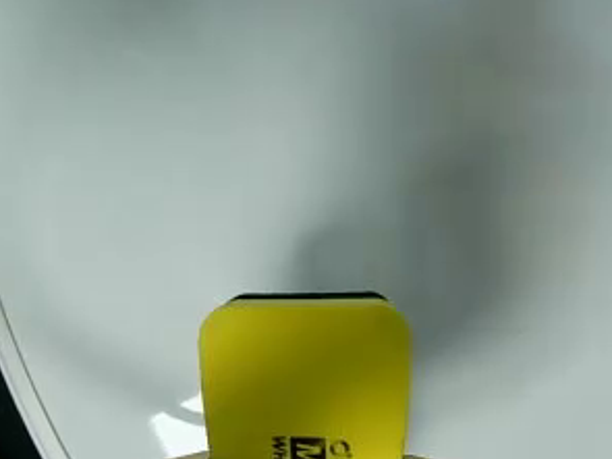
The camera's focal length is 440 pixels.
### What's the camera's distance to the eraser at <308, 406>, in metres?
0.088 metres.

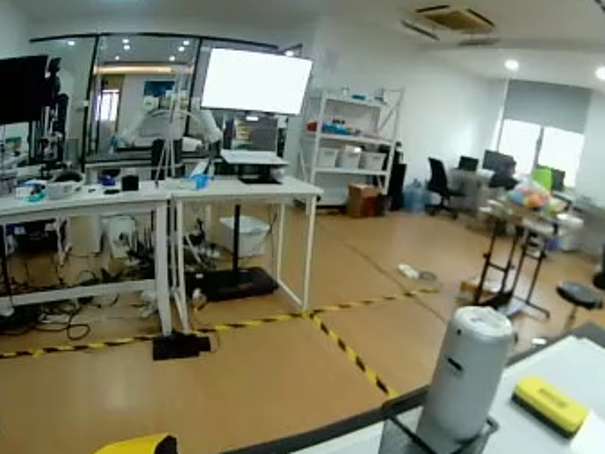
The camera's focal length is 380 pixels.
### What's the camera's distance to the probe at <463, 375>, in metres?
0.230 metres.

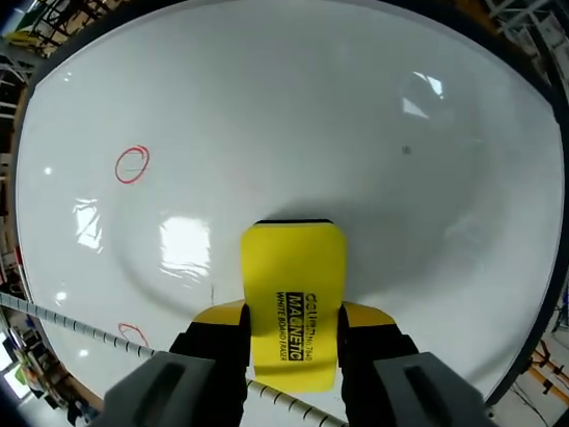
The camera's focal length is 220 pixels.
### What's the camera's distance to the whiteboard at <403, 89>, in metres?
0.114 metres.

